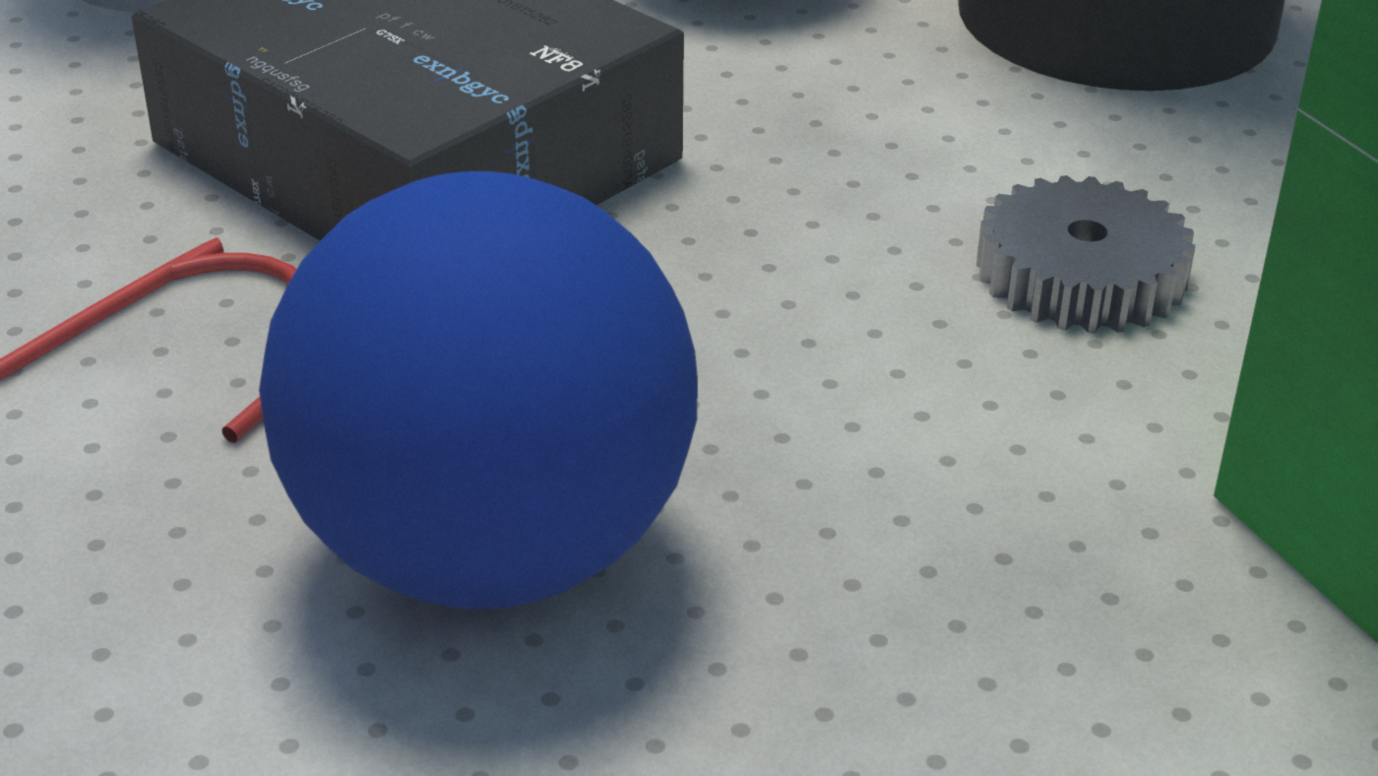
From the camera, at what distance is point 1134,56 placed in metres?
0.455

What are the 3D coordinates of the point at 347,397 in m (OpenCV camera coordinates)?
(-0.048, 0.001, 0.283)

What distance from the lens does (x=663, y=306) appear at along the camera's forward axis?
300 millimetres

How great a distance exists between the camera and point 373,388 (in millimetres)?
281

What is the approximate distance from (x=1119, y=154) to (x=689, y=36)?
0.348 feet

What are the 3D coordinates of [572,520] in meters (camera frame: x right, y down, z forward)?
(-0.017, 0.019, 0.290)

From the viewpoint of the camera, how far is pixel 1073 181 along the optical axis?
1.342 ft

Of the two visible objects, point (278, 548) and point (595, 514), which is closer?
point (595, 514)

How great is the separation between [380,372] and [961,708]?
0.331ft

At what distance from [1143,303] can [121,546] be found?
0.190 metres

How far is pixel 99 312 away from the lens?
1.251ft

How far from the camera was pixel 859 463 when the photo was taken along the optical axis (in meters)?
0.352

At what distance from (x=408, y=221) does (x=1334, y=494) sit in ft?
0.487

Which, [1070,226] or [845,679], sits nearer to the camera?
[845,679]

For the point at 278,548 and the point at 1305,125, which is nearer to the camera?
the point at 1305,125

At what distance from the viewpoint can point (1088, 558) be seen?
333 millimetres

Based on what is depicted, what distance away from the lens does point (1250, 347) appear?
0.325m
